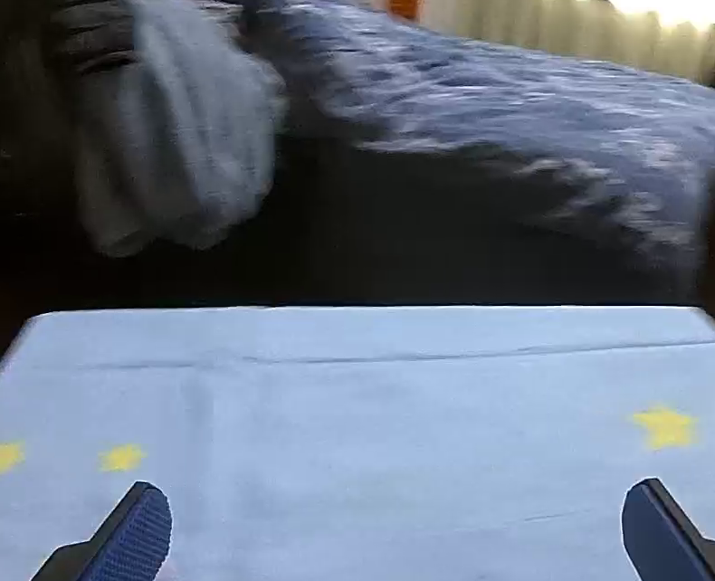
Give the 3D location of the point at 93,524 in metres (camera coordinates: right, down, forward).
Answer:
(-0.133, 0.113, 0.236)

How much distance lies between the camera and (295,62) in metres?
0.834

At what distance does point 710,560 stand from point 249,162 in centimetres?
76.2

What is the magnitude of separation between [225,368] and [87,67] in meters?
0.447

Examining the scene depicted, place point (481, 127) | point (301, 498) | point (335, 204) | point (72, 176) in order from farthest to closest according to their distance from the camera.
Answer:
point (335, 204) > point (481, 127) > point (72, 176) > point (301, 498)

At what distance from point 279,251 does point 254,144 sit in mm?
244

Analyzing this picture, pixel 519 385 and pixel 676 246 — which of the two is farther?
pixel 676 246

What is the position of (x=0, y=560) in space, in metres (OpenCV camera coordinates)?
(-0.178, 0.127, 0.207)

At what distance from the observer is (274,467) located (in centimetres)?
27.8

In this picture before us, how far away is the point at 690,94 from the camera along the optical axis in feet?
4.410

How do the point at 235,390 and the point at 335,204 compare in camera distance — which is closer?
the point at 235,390

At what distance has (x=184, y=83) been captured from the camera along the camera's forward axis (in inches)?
25.65

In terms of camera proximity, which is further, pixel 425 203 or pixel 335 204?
pixel 335 204

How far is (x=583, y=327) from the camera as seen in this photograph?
0.408 meters

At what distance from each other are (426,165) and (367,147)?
10.0cm

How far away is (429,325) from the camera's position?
0.402 m

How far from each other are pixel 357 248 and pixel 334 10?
0.440m

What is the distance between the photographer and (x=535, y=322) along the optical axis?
0.411 metres

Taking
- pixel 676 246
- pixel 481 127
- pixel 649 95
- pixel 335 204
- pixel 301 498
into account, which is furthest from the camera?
pixel 649 95

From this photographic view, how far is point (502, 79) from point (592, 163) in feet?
1.533

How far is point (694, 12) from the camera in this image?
2385 mm

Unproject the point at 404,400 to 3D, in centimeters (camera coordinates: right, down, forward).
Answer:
(2.8, 6.6, 32.8)

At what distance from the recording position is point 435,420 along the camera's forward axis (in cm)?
31.4
